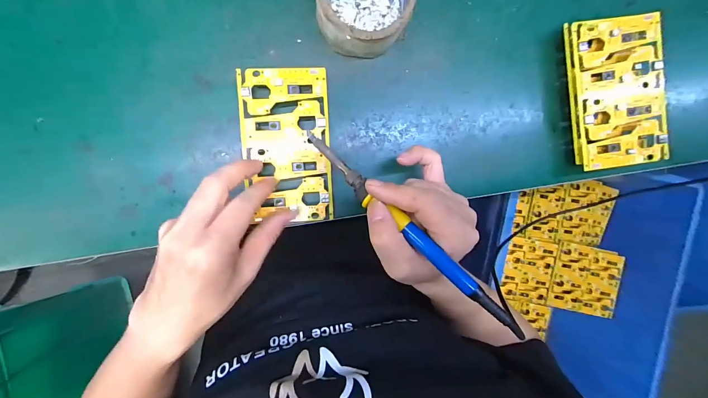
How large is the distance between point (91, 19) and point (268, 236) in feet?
0.822

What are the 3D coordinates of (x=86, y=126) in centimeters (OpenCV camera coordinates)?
(-24.4, -6.7, 29.0)

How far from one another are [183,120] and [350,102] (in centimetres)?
16.0

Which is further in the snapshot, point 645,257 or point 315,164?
point 645,257

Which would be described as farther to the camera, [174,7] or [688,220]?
[688,220]

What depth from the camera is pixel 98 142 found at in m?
0.292

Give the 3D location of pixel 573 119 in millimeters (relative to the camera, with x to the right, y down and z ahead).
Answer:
(223, -81, 324)

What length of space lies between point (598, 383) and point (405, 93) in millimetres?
890

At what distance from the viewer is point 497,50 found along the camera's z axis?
32.7 centimetres

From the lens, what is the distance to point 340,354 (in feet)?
0.947

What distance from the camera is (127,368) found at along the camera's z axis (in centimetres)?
26.1

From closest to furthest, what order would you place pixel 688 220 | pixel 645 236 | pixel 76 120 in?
pixel 76 120, pixel 688 220, pixel 645 236

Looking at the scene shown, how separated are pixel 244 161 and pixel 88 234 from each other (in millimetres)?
175

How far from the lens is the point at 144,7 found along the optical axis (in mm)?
287

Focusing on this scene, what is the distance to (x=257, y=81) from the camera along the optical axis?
0.285 meters

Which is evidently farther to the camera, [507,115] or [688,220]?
[688,220]

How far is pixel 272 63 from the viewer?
30.0 cm

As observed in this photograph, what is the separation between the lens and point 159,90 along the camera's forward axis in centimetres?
29.7

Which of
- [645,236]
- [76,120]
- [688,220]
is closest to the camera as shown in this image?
[76,120]

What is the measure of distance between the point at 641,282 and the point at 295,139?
0.987 m

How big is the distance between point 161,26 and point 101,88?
79mm

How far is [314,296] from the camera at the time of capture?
37.3 centimetres

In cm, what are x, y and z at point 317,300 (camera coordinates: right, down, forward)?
(-4.2, 11.9, 37.2)
